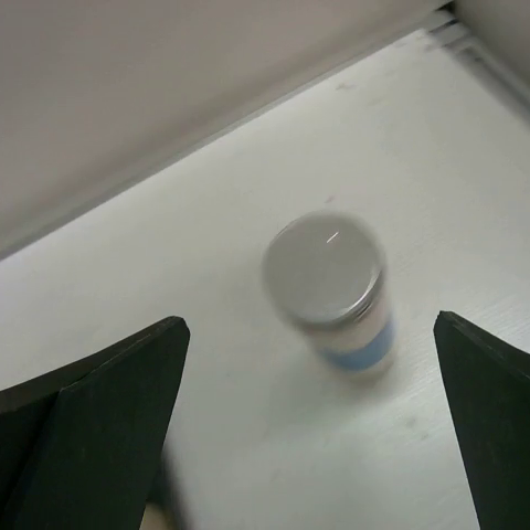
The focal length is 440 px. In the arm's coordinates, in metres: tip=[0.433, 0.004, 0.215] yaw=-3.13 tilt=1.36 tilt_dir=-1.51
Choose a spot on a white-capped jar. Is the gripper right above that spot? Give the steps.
White-capped jar: at (324, 264)
Spot straight below the gripper: (381, 413)
Offset right in the picture ≈ -0.003 m
Offset up in the picture ≈ 0.044 m
Picture right, in the arm's axes = (cos(yaw), sin(yaw)) = (cos(-3.13), sin(-3.13)) = (-1.000, -0.012)
Picture up, in the arm's axes = (-sin(yaw), cos(yaw)) = (0.012, -1.000)
Move = offset right × picture right + offset up × picture up = -0.003 × (-1.000, -0.012) + 0.044 × (0.012, -1.000) = (0.004, -0.044) m
Goal = tip + move = (0.433, 0.004) + (0.004, -0.044) = (0.437, -0.040) m
Distance to move = √(0.004² + (-0.044)²) = 0.044 m
Lined up (within 0.02 m)? 0.044 ≥ 0.02, so no
